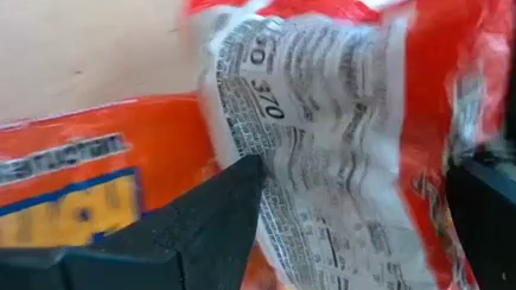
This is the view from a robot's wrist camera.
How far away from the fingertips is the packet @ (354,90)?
1.1 in

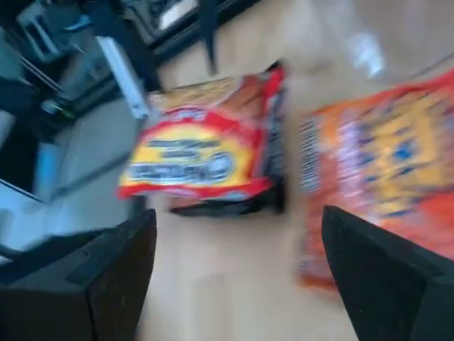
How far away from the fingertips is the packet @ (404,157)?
4.9 in

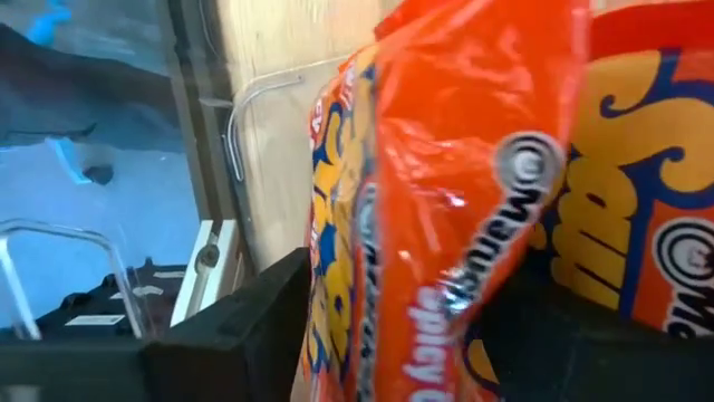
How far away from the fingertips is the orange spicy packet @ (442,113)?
2.4 in

